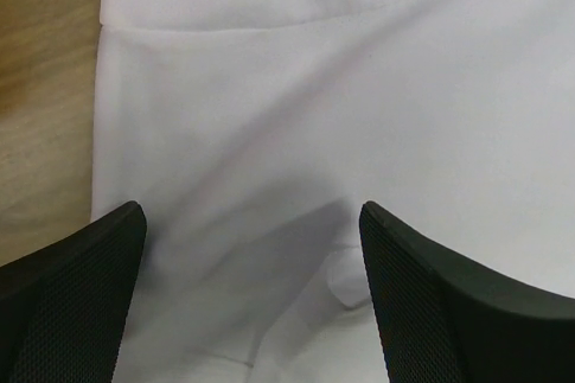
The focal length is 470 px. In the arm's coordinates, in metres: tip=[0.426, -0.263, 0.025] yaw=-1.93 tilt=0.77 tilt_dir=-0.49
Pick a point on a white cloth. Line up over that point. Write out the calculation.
White cloth: pixel (414, 39)
Where the gripper would land: (247, 211)
Gap right in the image ≈ 0.056 m
Gap up in the image ≈ 0.056 m
Image right, in the arm's axes = (cos(yaw), sin(yaw)) = (cos(-1.93), sin(-1.93)) = (-0.352, -0.936)
Image up, in the arm's axes = (-sin(yaw), cos(yaw)) = (0.936, -0.352)
Move = gap right × image right + gap up × image up = 0.056 × (-0.352, -0.936) + 0.056 × (0.936, -0.352) = (0.033, -0.072) m
New position = tip + move = (0.426, -0.263) + (0.033, -0.072) = (0.459, -0.335) m
Distance to move = √(0.033² + (-0.072)²) = 0.079 m
Lined up before moving (within 0.02 m)? 0.079 ≥ 0.02, so no
